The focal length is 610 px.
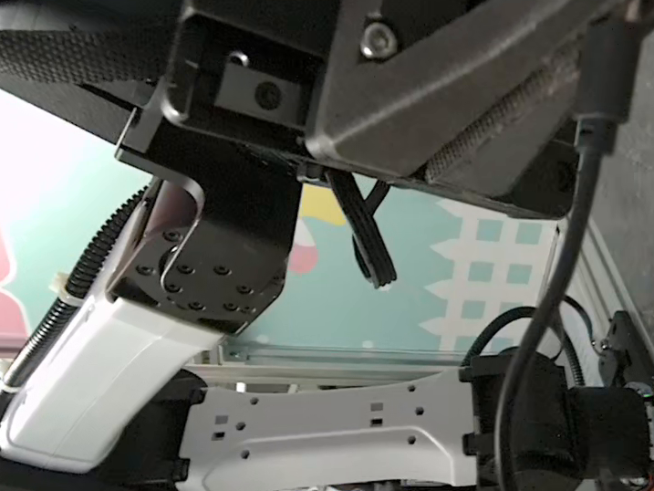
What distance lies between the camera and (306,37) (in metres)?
0.143

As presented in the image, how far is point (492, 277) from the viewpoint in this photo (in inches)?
30.53

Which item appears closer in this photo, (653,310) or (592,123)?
(592,123)

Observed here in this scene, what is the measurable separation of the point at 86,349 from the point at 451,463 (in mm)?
223

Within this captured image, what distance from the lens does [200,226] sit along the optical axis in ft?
0.818

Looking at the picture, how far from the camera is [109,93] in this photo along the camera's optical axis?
0.775 ft

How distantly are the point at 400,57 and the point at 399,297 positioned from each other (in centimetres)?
70.2

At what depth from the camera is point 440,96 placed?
4.36 inches

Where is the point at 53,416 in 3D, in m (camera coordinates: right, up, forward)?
(-0.133, -0.080, 0.373)

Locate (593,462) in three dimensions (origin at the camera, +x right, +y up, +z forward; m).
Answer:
(0.192, -0.147, 0.422)

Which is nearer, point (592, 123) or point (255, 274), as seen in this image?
point (592, 123)

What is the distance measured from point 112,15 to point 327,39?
88mm

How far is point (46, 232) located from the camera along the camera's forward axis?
0.796 metres

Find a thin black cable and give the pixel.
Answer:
(563, 272)

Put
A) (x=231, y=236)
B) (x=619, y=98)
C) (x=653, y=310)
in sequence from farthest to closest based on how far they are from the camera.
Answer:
(x=653, y=310) > (x=231, y=236) > (x=619, y=98)

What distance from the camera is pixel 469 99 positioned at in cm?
10.9
